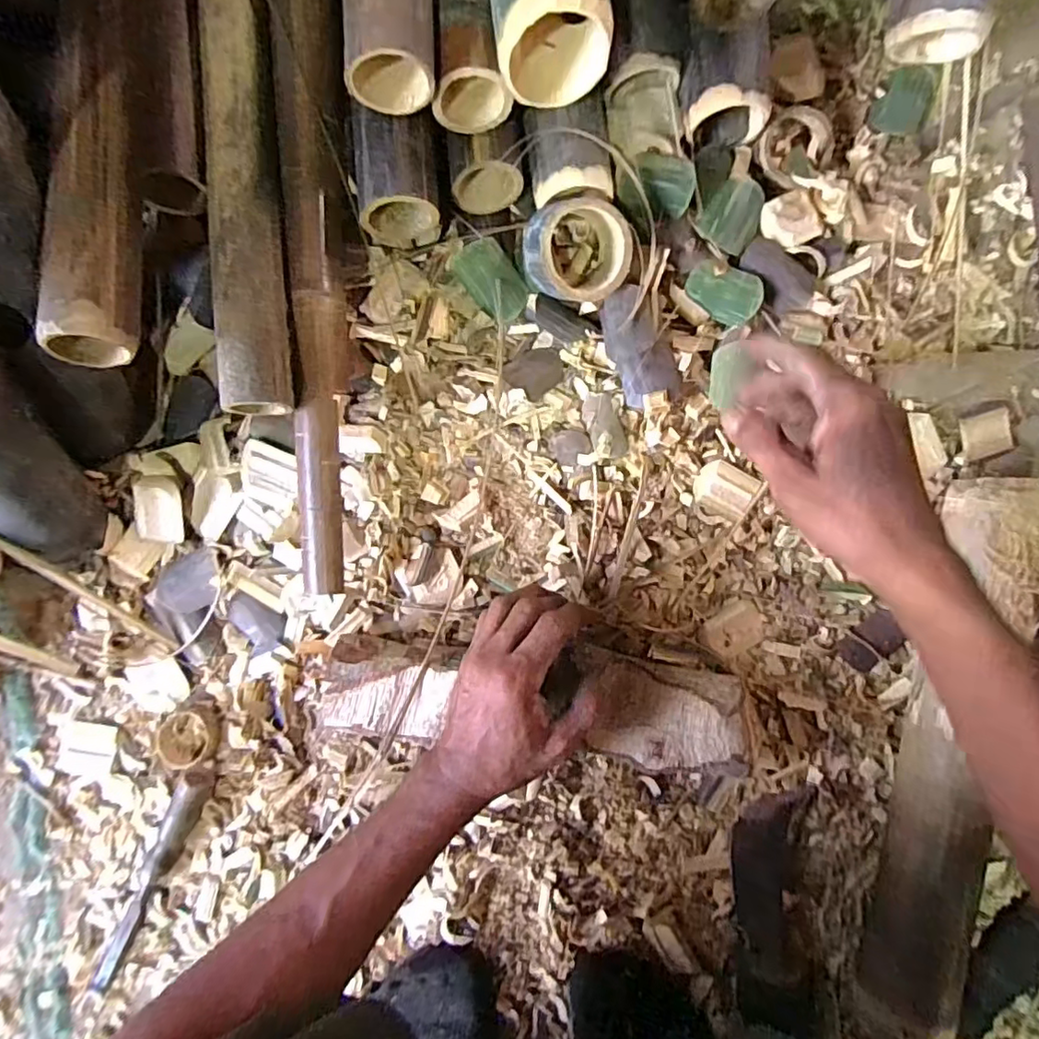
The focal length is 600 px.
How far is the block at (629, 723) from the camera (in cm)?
46.1
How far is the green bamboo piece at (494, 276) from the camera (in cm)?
49.1
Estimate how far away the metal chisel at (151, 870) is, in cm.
51.6
